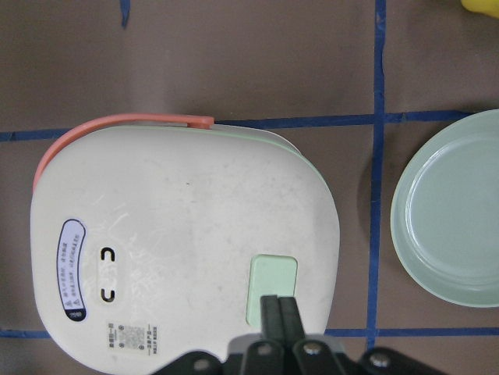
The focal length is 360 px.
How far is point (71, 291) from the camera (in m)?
0.208
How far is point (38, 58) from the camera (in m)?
0.364
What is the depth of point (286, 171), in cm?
19.7
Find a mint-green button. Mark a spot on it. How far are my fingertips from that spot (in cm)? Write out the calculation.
Where the fingertips would meet: pixel (278, 320), depth ≈ 16.0 cm
Mint-green button: pixel (272, 284), depth ≈ 20.2 cm
Forward = object depth − fingertip depth = 20.2 − 16.0 = 4.2 cm
Right of the fingertips ≈ -0.1 cm
Down from the fingertips ≈ -0.4 cm
Straight-line distance = √(forward² + right² + down²) = √(4.2² + (-0.1)² + (-0.4)²) = 4.2 cm
